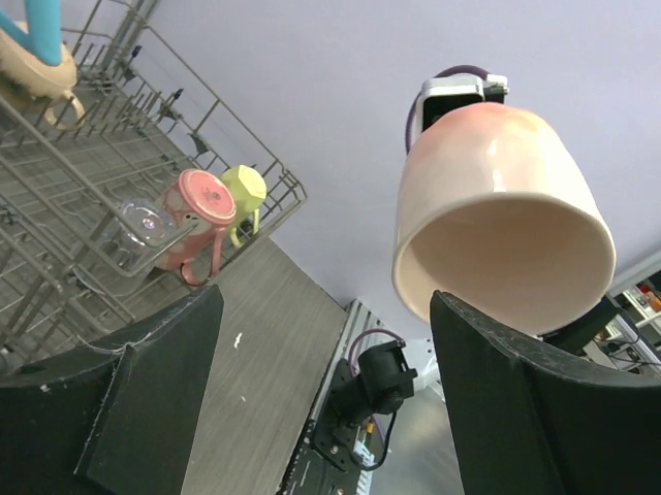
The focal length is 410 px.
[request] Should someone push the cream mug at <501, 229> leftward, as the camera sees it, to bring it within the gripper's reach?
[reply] yes
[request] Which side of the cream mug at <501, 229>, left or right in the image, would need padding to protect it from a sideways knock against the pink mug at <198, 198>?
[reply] left
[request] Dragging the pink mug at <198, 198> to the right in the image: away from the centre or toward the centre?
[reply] toward the centre
